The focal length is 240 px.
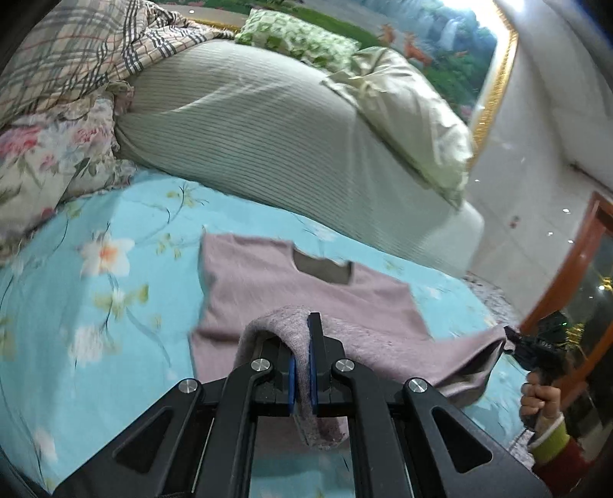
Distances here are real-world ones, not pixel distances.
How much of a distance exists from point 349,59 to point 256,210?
517 mm

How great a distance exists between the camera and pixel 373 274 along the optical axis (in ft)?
1.911

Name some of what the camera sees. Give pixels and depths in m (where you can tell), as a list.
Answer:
- striped grey pillow [267, 134]: 0.505 m
- blue floral bedsheet [95, 306]
- mauve sweater [306, 299]: 0.392 m

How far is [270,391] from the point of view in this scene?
0.228 ft

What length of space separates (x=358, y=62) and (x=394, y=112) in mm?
204

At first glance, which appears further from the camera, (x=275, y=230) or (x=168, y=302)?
(x=275, y=230)

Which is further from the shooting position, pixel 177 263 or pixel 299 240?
pixel 299 240

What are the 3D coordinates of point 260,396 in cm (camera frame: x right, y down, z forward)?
(-1.3, 4.4, 6.7)

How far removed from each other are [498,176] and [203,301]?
1477 millimetres

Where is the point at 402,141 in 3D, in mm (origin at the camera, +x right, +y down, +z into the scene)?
(280, -325, 563)

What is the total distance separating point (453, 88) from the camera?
62.8 cm

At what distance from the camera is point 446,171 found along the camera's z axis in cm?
64.7

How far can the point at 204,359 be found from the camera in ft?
0.766

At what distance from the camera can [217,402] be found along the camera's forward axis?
62 millimetres

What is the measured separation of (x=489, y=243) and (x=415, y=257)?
0.897 meters

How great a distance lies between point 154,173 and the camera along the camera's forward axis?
1.523 feet

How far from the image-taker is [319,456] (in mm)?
194

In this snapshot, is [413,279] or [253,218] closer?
[253,218]
